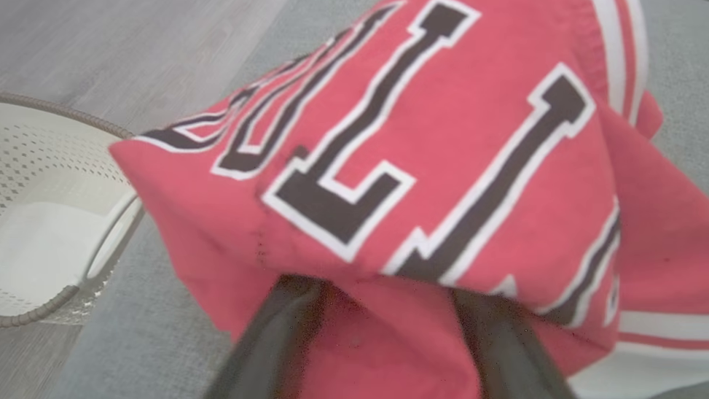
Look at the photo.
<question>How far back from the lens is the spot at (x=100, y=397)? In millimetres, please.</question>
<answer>146 millimetres</answer>
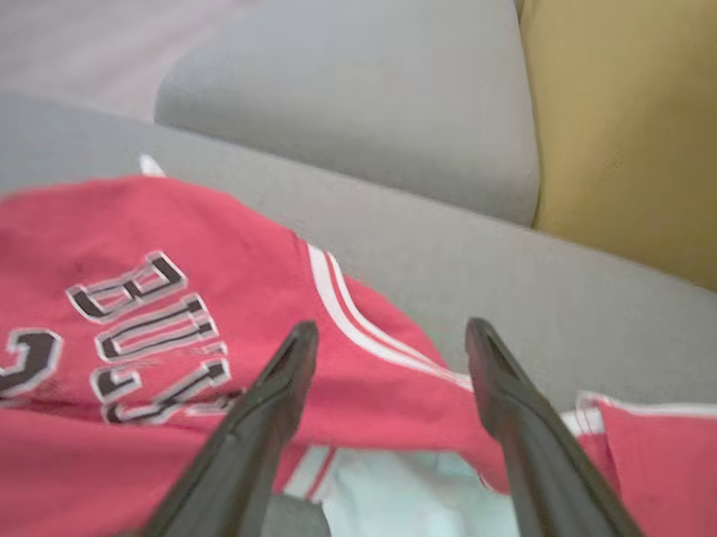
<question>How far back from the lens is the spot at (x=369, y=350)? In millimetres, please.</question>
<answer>180 millimetres</answer>
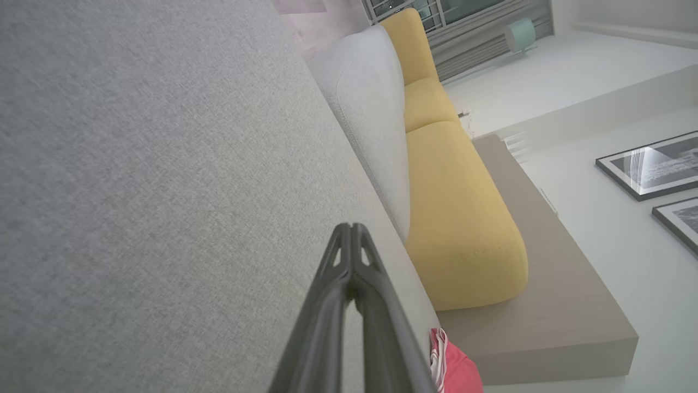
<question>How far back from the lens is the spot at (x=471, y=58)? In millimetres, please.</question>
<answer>3351 millimetres</answer>
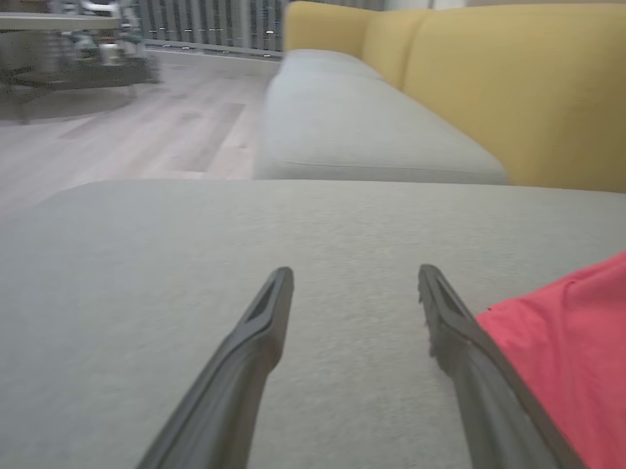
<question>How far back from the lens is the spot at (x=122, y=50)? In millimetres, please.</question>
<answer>2546 millimetres</answer>
